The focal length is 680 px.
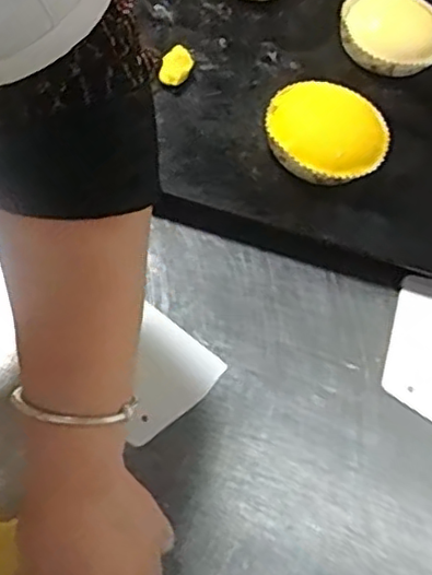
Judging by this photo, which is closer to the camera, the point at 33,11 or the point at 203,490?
the point at 33,11

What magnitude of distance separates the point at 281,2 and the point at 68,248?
1.800ft

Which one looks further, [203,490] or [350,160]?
[350,160]

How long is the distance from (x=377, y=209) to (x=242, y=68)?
0.193 m

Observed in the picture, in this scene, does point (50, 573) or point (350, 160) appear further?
point (350, 160)

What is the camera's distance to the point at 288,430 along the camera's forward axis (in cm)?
53.1

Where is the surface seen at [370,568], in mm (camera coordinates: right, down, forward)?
(97, 184, 503)

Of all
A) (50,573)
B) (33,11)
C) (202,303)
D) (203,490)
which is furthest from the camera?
(202,303)

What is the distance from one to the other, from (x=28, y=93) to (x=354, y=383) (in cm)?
36.2

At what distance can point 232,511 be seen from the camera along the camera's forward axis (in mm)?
497

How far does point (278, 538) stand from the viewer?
496 millimetres

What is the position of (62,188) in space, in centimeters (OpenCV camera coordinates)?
(-7.3, -4.7, 31.2)

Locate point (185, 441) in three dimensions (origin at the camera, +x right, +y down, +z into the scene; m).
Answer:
(-0.025, 0.109, 0.511)

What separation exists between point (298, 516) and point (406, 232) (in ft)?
0.857

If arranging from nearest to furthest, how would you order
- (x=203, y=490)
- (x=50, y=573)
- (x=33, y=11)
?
(x=33, y=11) < (x=50, y=573) < (x=203, y=490)

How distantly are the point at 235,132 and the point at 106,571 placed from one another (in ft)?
1.347

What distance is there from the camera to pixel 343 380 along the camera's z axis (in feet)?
1.835

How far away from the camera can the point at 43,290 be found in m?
0.332

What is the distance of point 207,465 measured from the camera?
0.507 m

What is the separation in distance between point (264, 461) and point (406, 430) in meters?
0.113

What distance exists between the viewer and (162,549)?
44.2 centimetres

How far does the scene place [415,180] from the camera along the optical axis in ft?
2.124

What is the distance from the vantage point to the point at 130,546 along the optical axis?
1.318 feet
